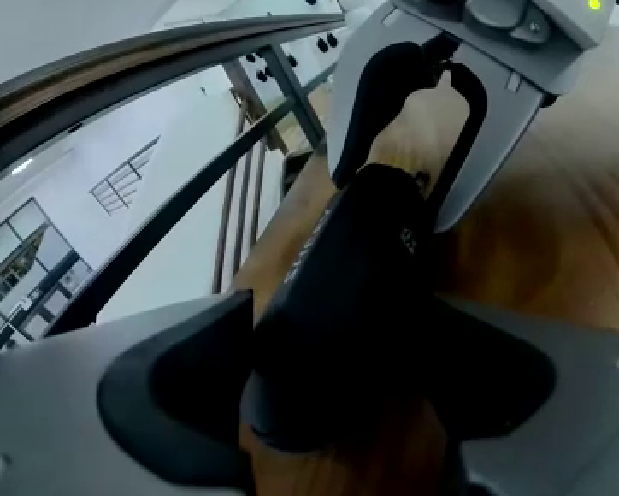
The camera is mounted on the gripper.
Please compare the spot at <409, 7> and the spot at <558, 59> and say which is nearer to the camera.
The spot at <558, 59>
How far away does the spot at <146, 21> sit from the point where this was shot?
177.6 centimeters
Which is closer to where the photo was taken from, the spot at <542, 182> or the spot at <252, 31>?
The spot at <542, 182>
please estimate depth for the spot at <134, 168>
361.0 centimeters
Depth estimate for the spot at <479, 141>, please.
9.6 centimeters
